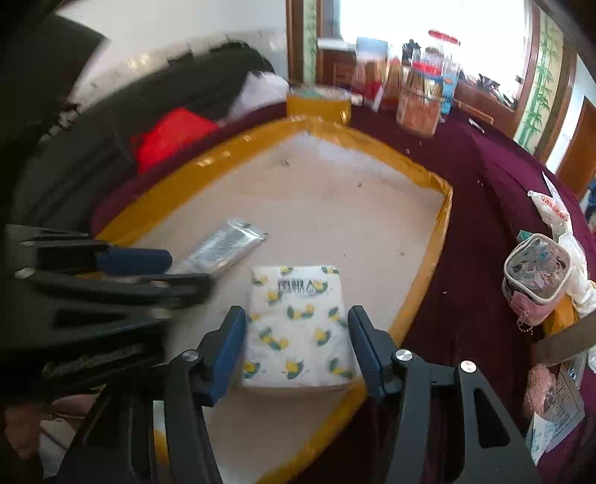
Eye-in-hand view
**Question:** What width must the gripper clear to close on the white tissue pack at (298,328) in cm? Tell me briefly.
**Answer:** Just about 4.8cm.

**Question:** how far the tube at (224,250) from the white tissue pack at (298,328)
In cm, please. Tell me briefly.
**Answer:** Somewhere around 8.3cm.

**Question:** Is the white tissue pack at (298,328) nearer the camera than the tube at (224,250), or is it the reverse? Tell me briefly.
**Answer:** Closer: the white tissue pack

